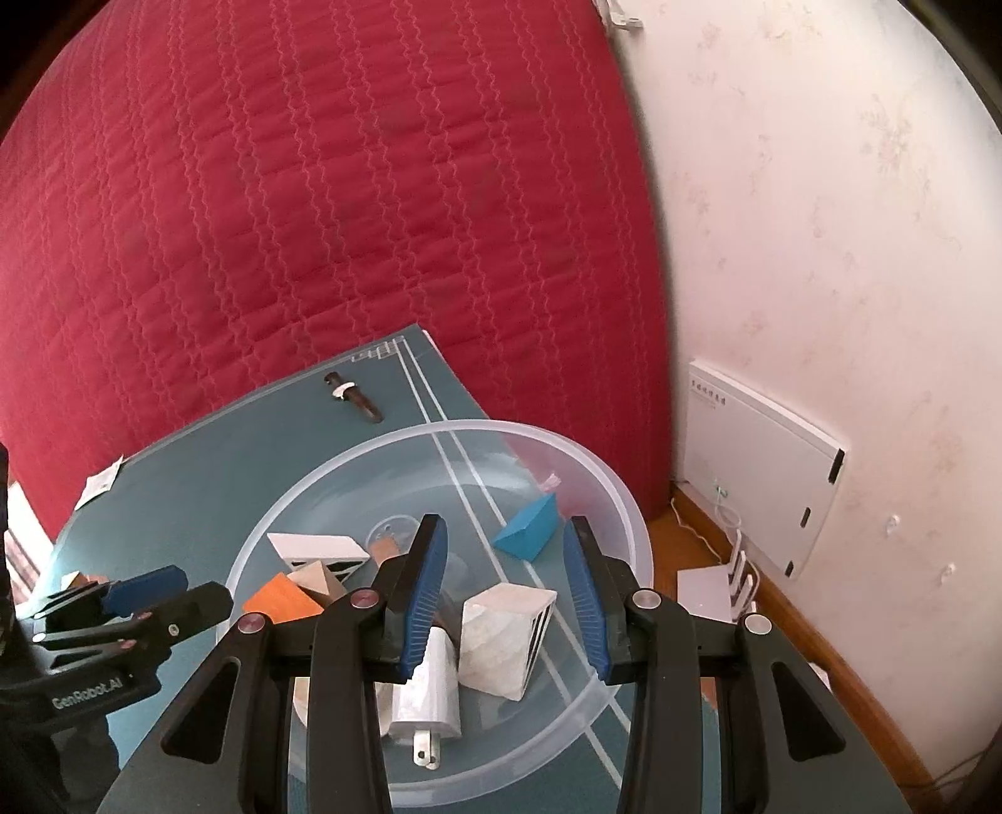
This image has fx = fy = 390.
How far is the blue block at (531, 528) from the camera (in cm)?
20.3
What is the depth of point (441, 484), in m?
0.26
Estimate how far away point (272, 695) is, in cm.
5.2
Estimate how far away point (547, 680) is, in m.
0.14
